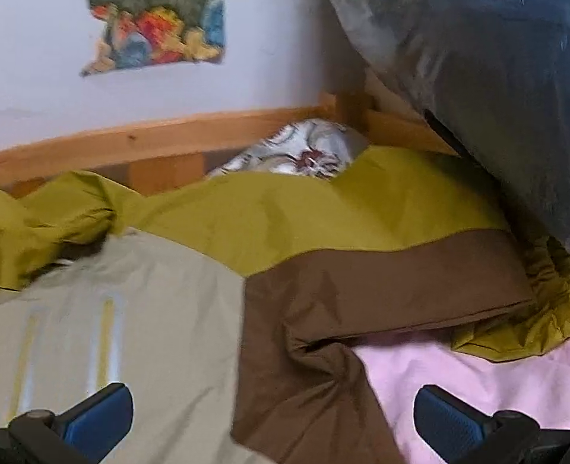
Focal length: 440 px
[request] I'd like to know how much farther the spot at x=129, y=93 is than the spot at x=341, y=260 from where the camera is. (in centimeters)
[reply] approximately 28.7 centimetres
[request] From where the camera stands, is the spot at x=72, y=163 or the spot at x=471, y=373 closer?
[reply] the spot at x=471, y=373
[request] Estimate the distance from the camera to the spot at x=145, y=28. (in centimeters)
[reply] approximately 63.1 centimetres
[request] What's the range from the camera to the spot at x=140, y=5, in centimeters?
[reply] approximately 61.3 centimetres
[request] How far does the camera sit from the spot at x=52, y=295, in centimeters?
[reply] approximately 45.8 centimetres
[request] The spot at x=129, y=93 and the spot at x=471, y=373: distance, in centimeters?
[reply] approximately 63.7 centimetres
